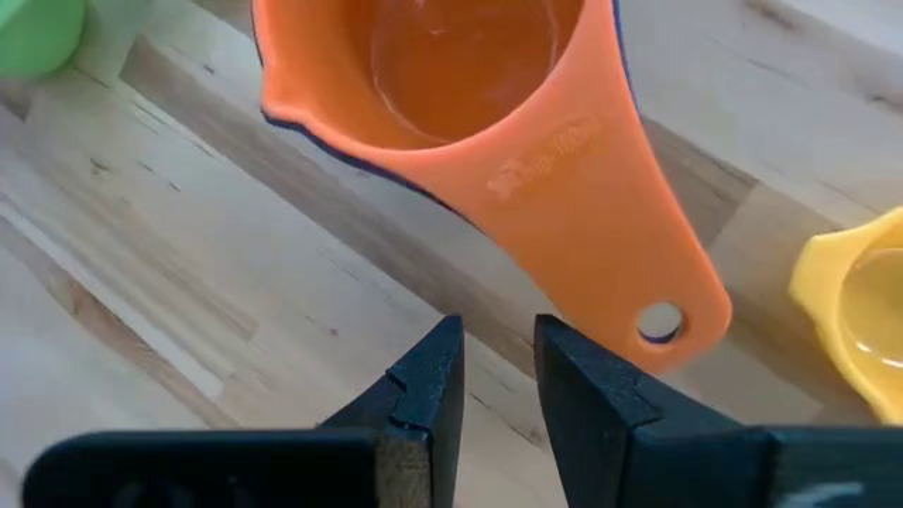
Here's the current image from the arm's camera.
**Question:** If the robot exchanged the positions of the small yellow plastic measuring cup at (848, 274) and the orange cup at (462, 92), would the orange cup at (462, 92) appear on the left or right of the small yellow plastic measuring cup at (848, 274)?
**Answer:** Right

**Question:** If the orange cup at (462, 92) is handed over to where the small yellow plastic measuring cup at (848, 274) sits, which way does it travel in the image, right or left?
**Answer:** Right

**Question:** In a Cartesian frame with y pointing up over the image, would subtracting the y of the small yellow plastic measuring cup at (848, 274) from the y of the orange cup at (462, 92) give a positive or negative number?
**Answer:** Positive

